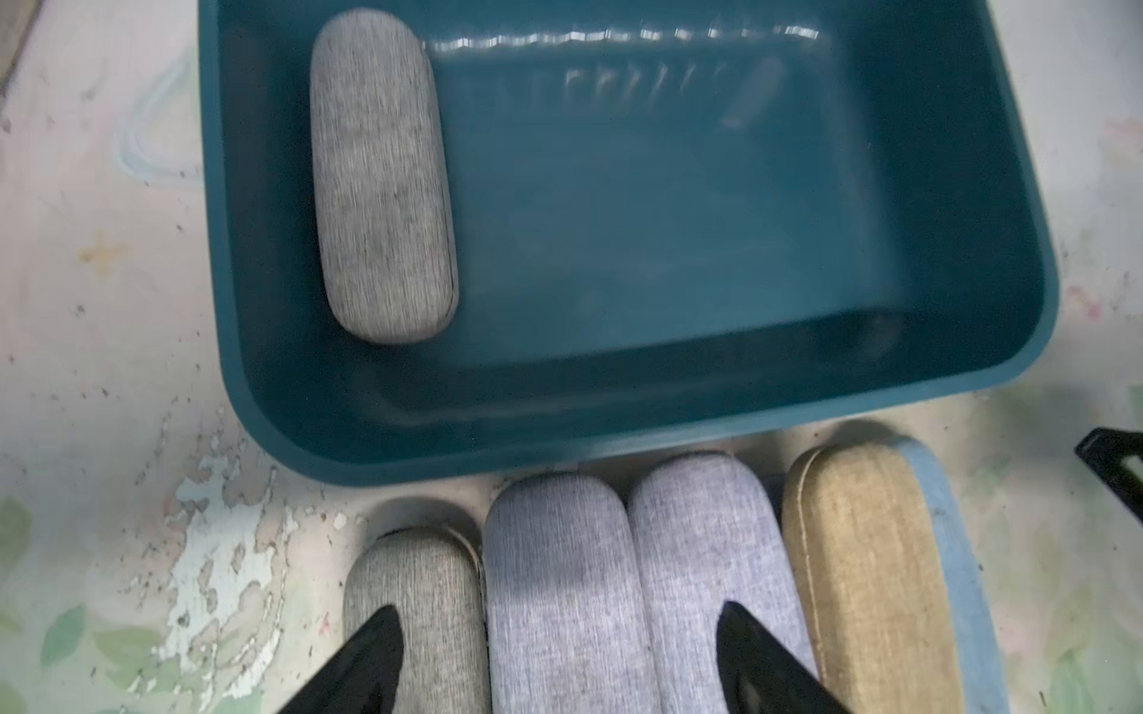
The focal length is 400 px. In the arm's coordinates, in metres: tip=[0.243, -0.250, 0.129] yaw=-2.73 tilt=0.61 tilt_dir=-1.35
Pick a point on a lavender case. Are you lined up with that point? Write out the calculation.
Lavender case: at (556, 538)
Where the gripper would land, going straight down: (540, 539)
Offset right in the image ≈ 0.007 m
Offset up in the image ≈ 0.000 m
Image right, in the arm's axes = (cos(yaw), sin(yaw)) = (cos(-2.73), sin(-2.73)) = (-0.916, -0.400)
Image up, in the arm's axes = (-sin(yaw), cos(yaw)) = (0.400, -0.916)
Move = offset right × image right + offset up × image up = 0.007 × (-0.916, -0.400) + 0.000 × (0.400, -0.916) = (-0.006, -0.003) m
Goal = tip + move = (0.243, -0.250) + (-0.006, -0.003) = (0.237, -0.253) m
Distance to move = √((-0.006)² + (-0.003)²) = 0.007 m
Lined up (within 0.02 m)? 0.007 < 0.02, so yes
